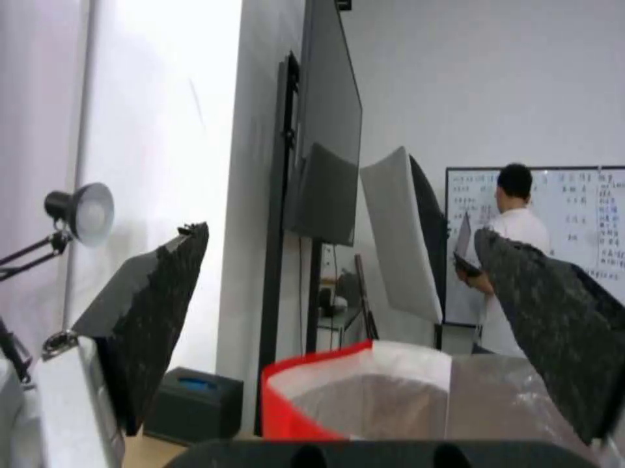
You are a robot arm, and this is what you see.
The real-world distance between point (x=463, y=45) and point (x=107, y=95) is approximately 2765 mm.
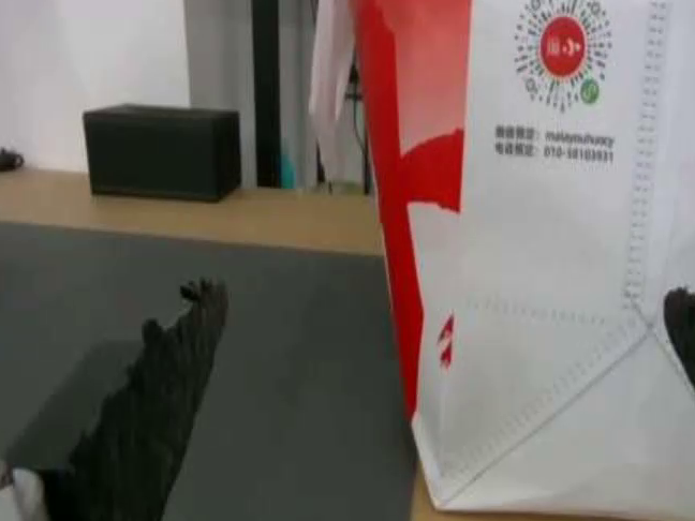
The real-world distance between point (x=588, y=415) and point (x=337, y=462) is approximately 157 mm.
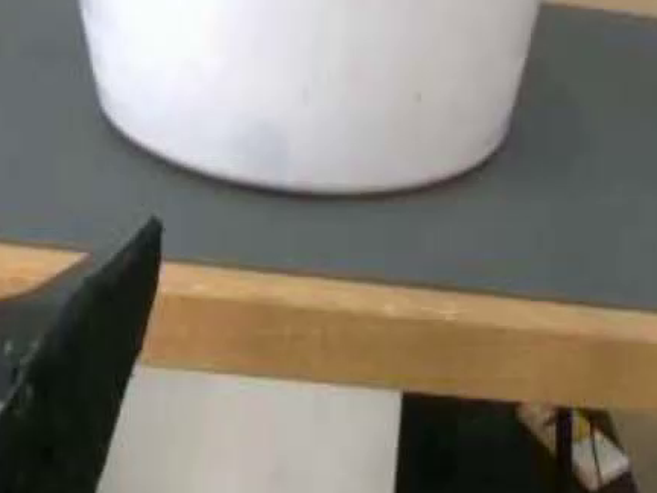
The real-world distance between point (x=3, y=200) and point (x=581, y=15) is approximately 440 mm.
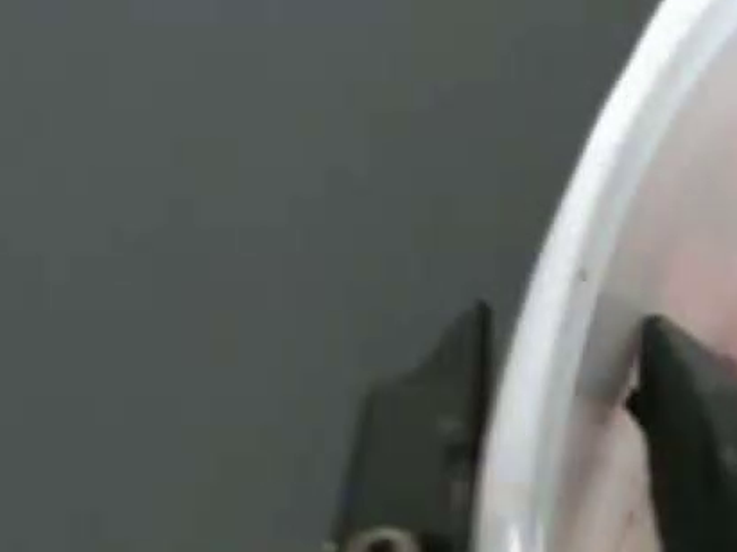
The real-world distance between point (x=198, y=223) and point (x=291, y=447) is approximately 52 mm.
